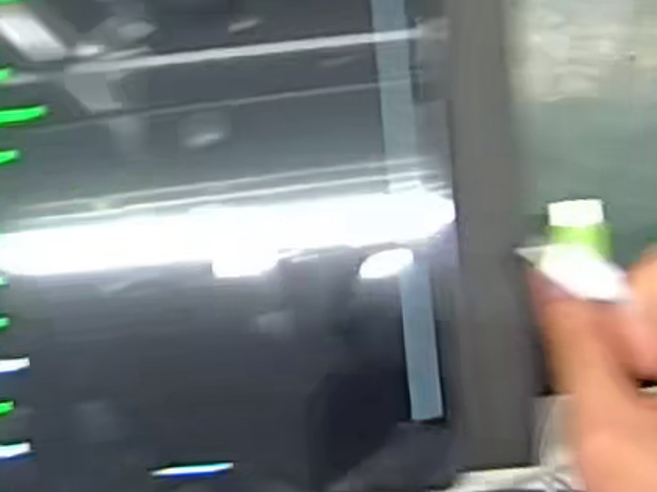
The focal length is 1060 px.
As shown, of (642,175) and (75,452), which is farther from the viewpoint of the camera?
(642,175)

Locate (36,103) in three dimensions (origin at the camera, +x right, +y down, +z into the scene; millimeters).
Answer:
(-94, -46, 333)

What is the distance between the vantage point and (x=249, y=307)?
1.079 feet

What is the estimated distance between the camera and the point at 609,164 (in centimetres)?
36.1

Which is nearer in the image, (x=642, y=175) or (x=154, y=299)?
(x=154, y=299)

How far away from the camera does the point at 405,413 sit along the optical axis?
0.327 meters

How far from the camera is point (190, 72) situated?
0.332 meters

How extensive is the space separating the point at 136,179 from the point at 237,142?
34 mm

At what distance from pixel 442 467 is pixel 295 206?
0.091 metres

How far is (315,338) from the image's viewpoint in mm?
328

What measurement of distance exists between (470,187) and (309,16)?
74 millimetres

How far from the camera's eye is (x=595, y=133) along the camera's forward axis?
1.179 ft

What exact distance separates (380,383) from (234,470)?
0.053m

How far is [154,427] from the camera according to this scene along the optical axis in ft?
1.081

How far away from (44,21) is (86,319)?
0.097m

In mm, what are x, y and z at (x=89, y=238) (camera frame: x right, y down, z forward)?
(-76, -2, 331)

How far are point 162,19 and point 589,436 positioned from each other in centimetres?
18.1

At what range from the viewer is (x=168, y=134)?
333 millimetres

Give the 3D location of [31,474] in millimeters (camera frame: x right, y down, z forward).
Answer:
(-93, 71, 328)

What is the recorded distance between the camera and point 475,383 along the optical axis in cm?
32.7
